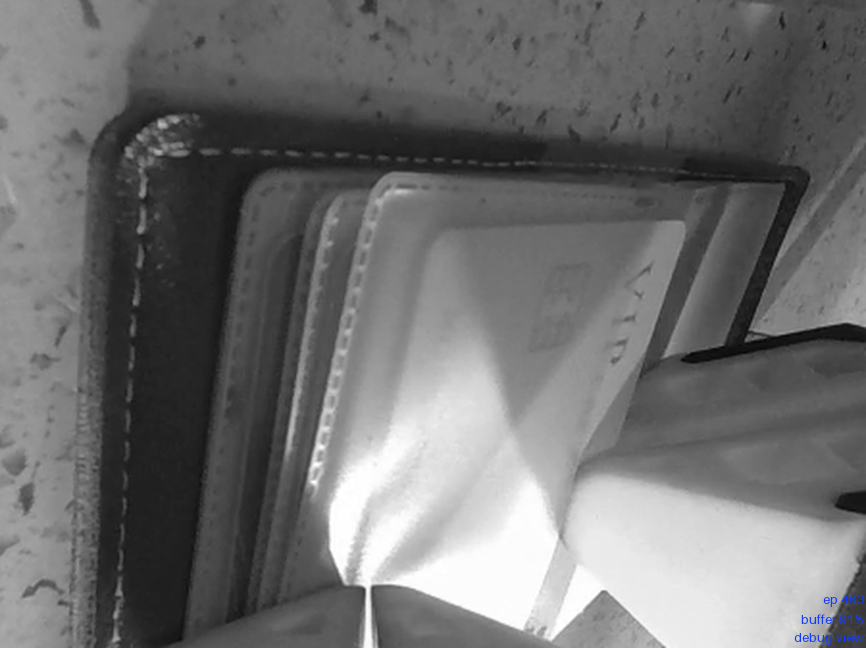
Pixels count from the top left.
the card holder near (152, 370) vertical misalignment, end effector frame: 4.2 cm up
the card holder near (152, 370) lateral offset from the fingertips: 1.8 cm to the left
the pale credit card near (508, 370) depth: 9.4 cm
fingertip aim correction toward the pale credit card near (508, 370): 1.8 cm to the right and 2.8 cm up
